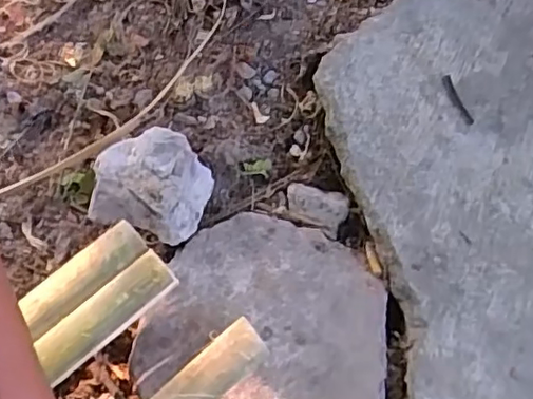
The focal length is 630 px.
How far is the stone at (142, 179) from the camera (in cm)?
54.4
